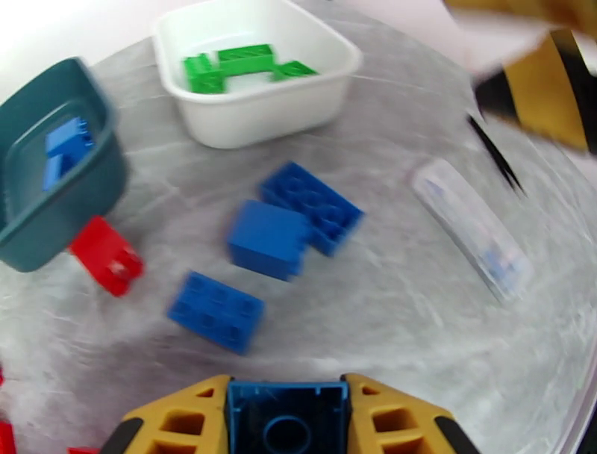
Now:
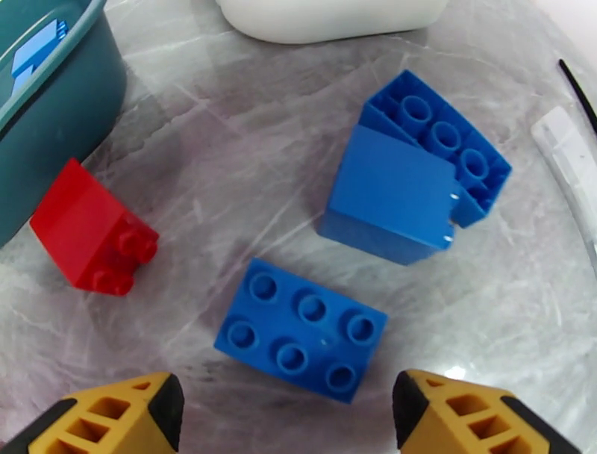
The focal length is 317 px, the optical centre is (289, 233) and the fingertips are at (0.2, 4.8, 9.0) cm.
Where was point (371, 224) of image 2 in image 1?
[248, 249]
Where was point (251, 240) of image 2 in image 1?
[195, 268]
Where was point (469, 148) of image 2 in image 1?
[329, 205]
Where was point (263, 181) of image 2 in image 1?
[204, 235]
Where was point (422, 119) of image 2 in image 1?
[298, 191]
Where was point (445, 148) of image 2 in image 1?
[308, 207]
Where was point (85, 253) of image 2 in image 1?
[104, 264]
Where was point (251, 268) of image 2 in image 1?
[190, 276]
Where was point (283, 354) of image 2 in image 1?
[203, 318]
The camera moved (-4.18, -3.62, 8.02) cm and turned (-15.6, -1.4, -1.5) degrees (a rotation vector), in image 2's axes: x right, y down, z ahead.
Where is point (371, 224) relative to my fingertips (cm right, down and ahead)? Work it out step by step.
Same point in image 1: (248, 249)
Lens distortion: small
Without the rotation = (248, 249) rotated by (15.6, 1.4, 1.5) degrees = (256, 161)
Parallax in x = 256 - 371 = -115 px
Pixels from centre = 256 - 289 = -33 px
Depth = (focal length * move right - pixels from centre * move ahead) / parallax = (317 * (-4.18) - (-33) * 8.02) / (-115) = (-1325.06 - (-264.66)) / (-115) = -1060.4 / (-115) = 9.2 cm
Right of the camera = (x - centre x) * depth / focal length = (371 - 289) * 9.2 / 317 = 2.4 cm
Down from the camera = (y - centre y) * depth / focal length = (224 - 233) * 9.2 / 317 = -0.3 cm
Offset = (right, down, depth) - fingertips = (2.4, -0.3, 9.2) - (0.2, 4.8, 9.0) = (2.2, -5.1, 0.2) cm
Between the fingers? no
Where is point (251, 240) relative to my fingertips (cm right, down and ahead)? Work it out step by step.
Same point in image 1: (195, 268)
Lens distortion: small
Without the rotation = (195, 268) rotated by (15.6, 1.4, 1.5) degrees = (203, 179)
Parallax in y = 179 - 240 = -61 px
Pixels from centre = 179 - 233 = -54 px
Depth = (focal length * move down - pixels from centre * move ahead) / parallax = (317 * (-3.62) - (-54) * 8.02) / (-61) = (-1147.54 - (-433.08)) / (-61) = -714.46 / (-61) = 11.7 cm
Right of the camera = (x - centre x) * depth / focal length = (251 - 289) * 11.7 / 317 = -1.4 cm
Down from the camera = (y - centre y) * depth / focal length = (240 - 233) * 11.7 / 317 = 0.3 cm
Offset = (right, down, depth) - fingertips = (-1.4, 0.3, 11.7) - (0.2, 4.8, 9.0) = (-1.6, -4.5, 2.7) cm
Between the fingers? no
